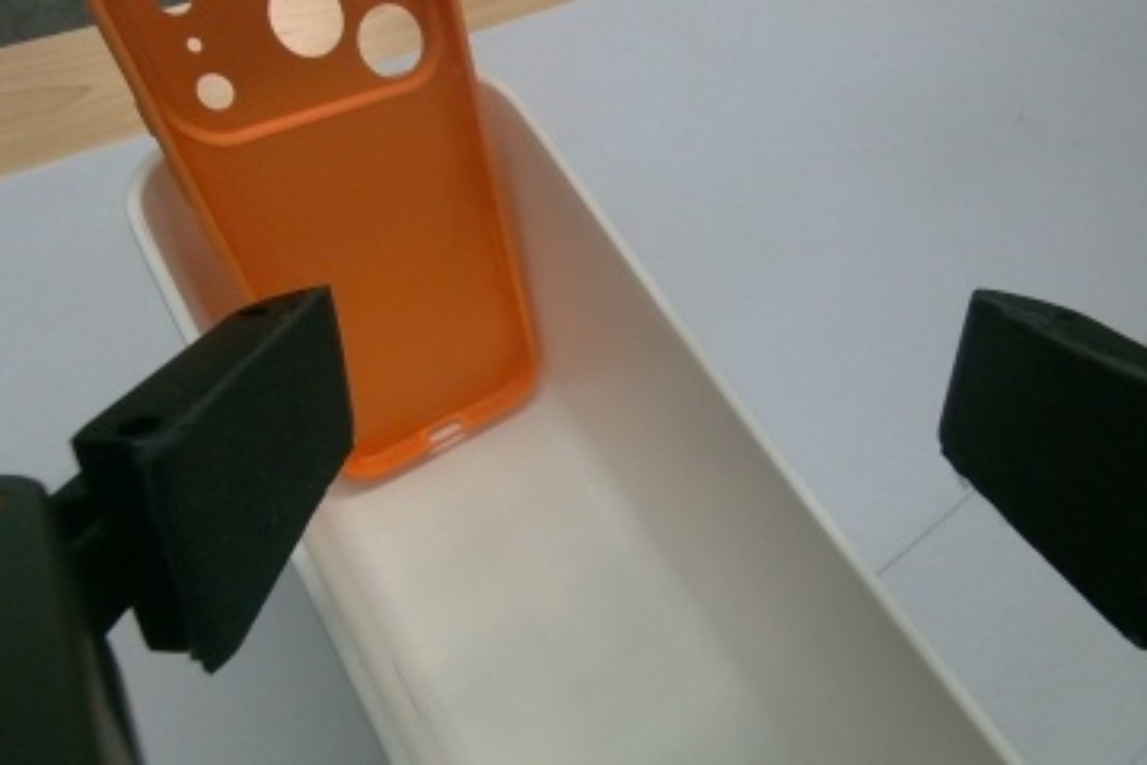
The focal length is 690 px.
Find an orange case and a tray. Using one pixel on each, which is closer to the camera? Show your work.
Orange case: pixel (332, 170), depth ~ 17.5 cm
Tray: pixel (594, 597), depth ~ 21.8 cm
Comparison: 17.5 < 21.8
Closer: orange case
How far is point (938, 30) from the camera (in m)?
0.39
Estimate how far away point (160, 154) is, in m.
0.16
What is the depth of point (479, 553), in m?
0.22
